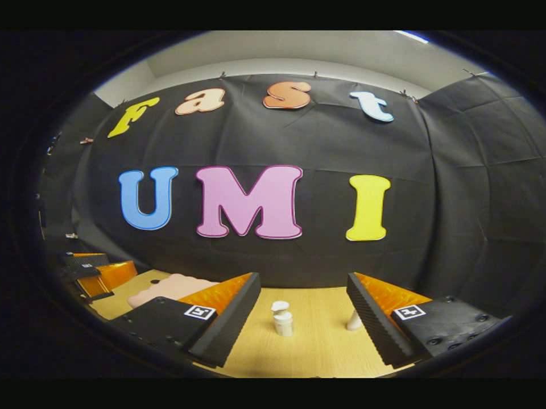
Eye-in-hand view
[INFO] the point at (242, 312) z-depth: 0.09 metres
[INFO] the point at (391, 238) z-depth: 0.52 metres
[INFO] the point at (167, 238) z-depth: 0.59 metres
